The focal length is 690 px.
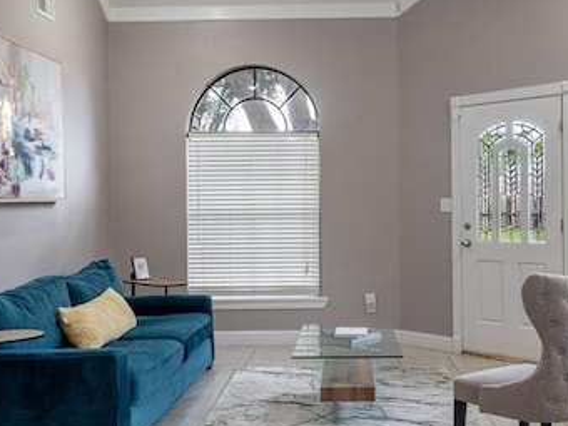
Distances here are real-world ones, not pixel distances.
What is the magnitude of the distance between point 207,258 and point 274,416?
2447 mm

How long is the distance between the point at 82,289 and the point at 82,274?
1.14 ft

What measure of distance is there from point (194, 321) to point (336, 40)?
2.83 metres

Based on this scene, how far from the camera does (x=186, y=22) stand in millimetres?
6291

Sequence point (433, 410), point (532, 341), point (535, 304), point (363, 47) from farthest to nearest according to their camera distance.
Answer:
point (363, 47), point (532, 341), point (433, 410), point (535, 304)

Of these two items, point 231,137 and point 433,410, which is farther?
point 231,137

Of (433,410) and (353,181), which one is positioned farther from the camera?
(353,181)

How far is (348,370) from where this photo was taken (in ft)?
14.6

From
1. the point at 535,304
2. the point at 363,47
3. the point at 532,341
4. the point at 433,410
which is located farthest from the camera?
the point at 363,47

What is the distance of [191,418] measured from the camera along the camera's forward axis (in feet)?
13.7

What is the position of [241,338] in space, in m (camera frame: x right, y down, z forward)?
(-0.37, 1.12, 6.28)

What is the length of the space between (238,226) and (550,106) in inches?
114

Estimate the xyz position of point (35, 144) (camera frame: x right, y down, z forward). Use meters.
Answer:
(-1.60, -0.45, 4.67)

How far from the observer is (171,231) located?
6344 millimetres

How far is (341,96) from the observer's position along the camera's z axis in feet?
20.2

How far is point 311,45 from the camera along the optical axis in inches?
244

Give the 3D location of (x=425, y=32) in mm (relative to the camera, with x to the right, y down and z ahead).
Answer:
(1206, -1539, 5822)

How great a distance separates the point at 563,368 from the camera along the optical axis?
2704 mm

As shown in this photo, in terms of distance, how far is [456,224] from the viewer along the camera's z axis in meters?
5.59

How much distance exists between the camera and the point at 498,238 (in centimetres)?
533

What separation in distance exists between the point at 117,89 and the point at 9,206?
223cm

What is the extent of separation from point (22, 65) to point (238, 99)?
7.33 ft
